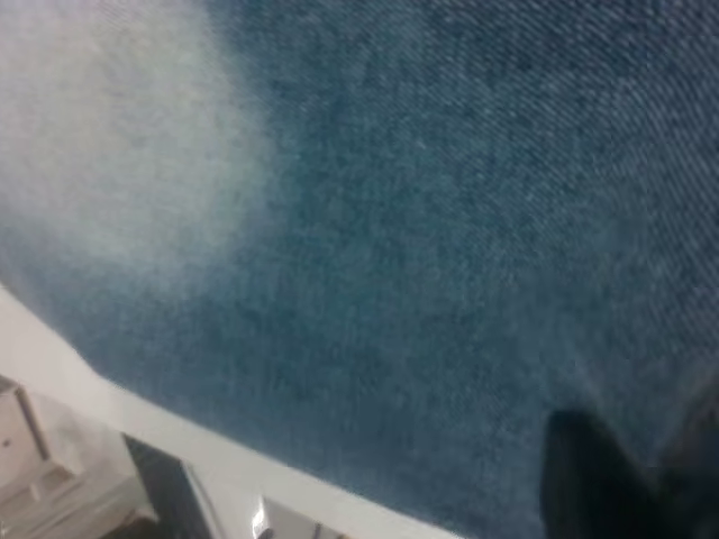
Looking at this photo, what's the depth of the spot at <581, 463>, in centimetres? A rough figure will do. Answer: 10 cm
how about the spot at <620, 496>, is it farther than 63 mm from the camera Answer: Yes
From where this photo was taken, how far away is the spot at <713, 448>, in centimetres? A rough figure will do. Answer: 11 cm
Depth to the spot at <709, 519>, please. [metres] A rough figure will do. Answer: 0.11 m
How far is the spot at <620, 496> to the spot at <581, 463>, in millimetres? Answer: 11 mm
